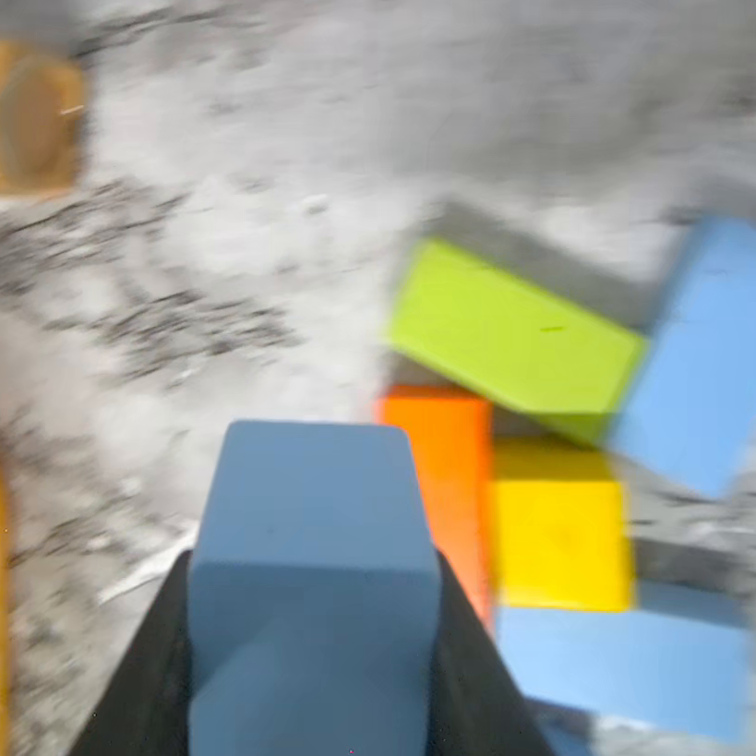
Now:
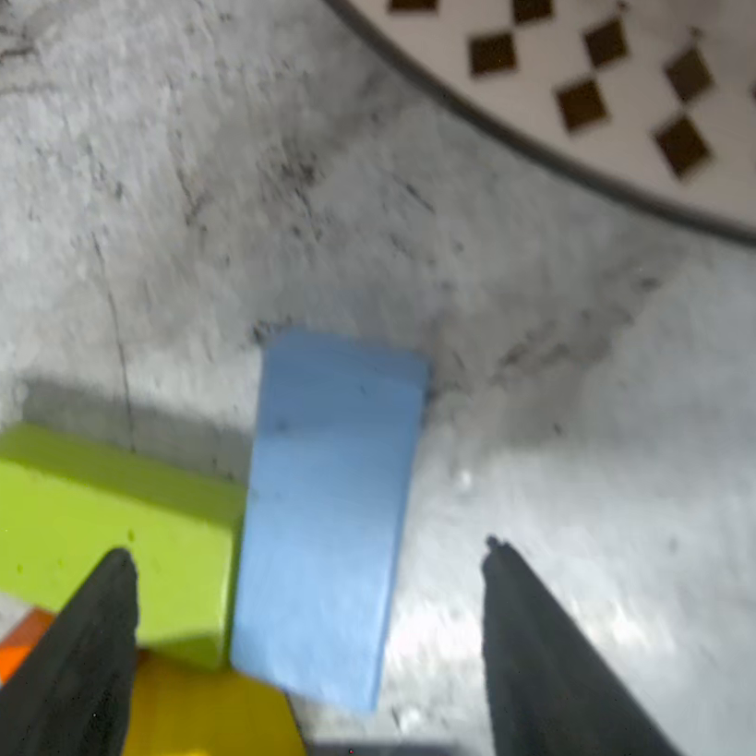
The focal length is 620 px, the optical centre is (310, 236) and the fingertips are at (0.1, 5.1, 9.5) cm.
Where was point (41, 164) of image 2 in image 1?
[517, 40]
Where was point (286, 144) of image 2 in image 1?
[741, 79]
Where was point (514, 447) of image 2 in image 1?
out of view
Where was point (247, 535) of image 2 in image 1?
[657, 349]
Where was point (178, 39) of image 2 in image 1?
out of view
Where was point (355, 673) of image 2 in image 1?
[716, 467]
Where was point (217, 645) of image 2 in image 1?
[597, 426]
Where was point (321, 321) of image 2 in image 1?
[726, 216]
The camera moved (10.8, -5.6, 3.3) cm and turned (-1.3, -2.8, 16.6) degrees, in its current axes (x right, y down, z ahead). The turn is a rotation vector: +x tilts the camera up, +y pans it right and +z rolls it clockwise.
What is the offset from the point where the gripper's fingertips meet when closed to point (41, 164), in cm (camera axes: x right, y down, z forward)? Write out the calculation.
Same point in image 1: (517, 40)
Lens distortion: small
Corrected for the turn = (517, 40) rotated by (1.3, 2.8, -16.6) degrees = (484, -35)
Shift in x = 484 − 41 = 443 px
Pixels from centre = 484 − 310 = 174 px
Depth = (focal length × move right − pixels from centre × move ahead) / shift = (620 × 10.8 − 174 × 3.3) / 443 = (6696 − 574.2) / 443 = 6121.8 / 443 = 13.8 cm
Right of the camera = (x − centre x) × depth / focal length = (41 − 310) × 13.8 / 620 = -6.0 cm
Down from the camera = (y − centre y) × depth / focal length = (164 − 236) × 13.8 / 620 = -1.6 cm
From the fingertips = (right, down, depth) − fingertips = (-6.0, -1.6, 13.8) − (0.1, 5.1, 9.5) = (-6.1, -6.7, 4.3) cm
If I closed now, would that point be between the fingertips? no
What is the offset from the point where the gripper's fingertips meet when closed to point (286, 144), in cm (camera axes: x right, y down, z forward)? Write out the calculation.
Same point in image 1: (741, 79)
Lens distortion: small
Corrected for the turn = (741, 79) rotated by (1.3, 2.8, -16.6) degrees = (722, -68)
Shift in x = 722 − 286 = 436 px
Pixels from centre = 722 − 310 = 412 px
Depth = (focal length × move right − pixels from centre × move ahead) / shift = (620 × 10.8 − 412 × 3.3) / 436 = (6696 − 1359.6) / 436 = 5336.4 / 436 = 12.2 cm
Right of the camera = (x − centre x) × depth / focal length = (286 − 310) × 12.2 / 620 = -0.5 cm
Down from the camera = (y − centre y) × depth / focal length = (144 − 236) × 12.2 / 620 = -1.8 cm
From the fingertips = (right, down, depth) − fingertips = (-0.5, -1.8, 12.2) − (0.1, 5.1, 9.5) = (-0.6, -6.9, 2.7) cm
If I closed now, would that point be between the fingertips? no
